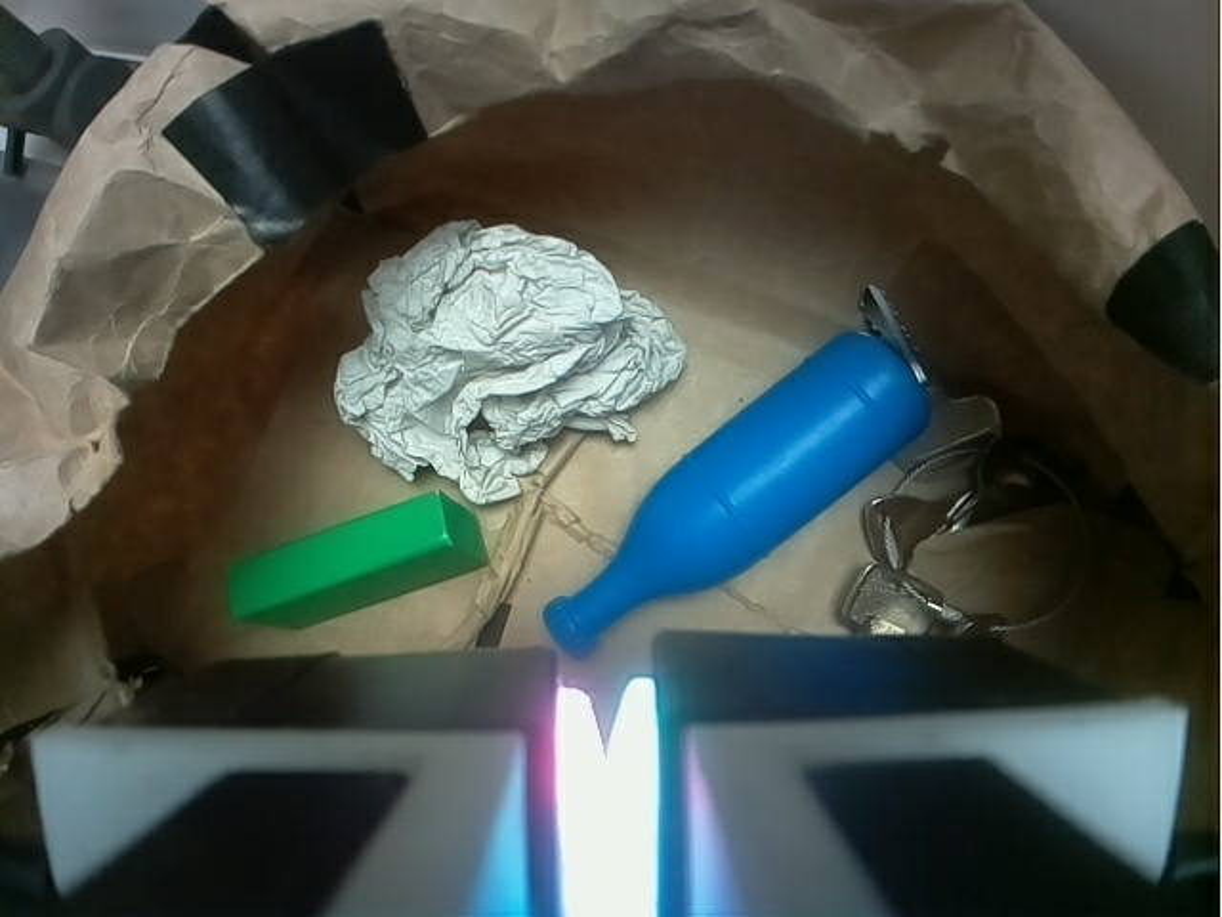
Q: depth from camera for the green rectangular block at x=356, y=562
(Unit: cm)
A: Approx. 15.8 cm.
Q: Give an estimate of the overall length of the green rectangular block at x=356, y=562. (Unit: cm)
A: Approx. 6.8 cm.
